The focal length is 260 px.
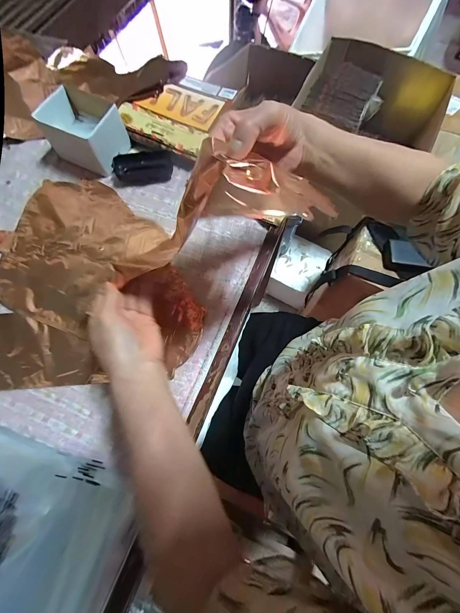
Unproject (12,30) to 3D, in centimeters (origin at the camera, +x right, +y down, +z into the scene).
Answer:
(-47.7, -60.1, 58.0)

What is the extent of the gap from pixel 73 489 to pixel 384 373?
0.388 meters

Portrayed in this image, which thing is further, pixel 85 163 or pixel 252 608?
pixel 85 163

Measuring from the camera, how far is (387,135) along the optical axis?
3.542 ft

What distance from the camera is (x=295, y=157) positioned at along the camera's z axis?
11.62 inches

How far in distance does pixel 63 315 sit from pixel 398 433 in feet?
1.500

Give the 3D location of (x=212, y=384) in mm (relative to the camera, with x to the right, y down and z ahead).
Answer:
(-25, 114, 364)

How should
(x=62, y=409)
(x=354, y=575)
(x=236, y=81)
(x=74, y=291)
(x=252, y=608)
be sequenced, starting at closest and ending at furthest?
(x=354, y=575)
(x=252, y=608)
(x=62, y=409)
(x=74, y=291)
(x=236, y=81)

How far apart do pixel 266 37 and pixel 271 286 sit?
1145 millimetres

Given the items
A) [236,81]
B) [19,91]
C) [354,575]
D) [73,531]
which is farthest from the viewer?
[236,81]

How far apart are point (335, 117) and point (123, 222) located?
33.92 inches

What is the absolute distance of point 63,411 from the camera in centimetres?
36.4

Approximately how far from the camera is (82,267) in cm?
44.3

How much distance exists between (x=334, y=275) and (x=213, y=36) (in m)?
2.189

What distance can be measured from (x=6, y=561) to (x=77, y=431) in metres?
0.147

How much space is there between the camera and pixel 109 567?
0.296 m

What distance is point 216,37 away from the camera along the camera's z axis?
1853mm

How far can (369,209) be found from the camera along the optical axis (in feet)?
1.197

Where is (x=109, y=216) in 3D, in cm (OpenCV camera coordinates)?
(-22.1, -16.4, 47.5)

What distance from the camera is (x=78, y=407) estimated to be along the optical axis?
36.6cm

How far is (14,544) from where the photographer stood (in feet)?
0.970

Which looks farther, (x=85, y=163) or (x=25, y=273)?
(x=85, y=163)

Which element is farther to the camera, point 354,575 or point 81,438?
point 81,438
